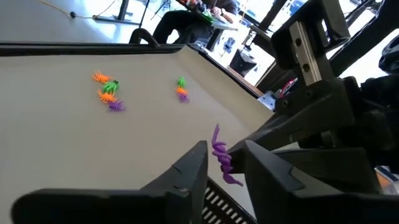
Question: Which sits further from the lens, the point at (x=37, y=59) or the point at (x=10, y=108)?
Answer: point at (x=37, y=59)

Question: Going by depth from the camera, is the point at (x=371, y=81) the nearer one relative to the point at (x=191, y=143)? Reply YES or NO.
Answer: YES.

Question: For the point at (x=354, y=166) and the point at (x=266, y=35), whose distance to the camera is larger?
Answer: point at (x=266, y=35)

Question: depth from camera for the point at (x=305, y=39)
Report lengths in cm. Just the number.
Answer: 14.8

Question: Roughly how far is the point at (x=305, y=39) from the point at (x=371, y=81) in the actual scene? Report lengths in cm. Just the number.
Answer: 5.3

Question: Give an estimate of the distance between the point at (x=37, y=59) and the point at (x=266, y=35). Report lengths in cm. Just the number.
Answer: 90.3

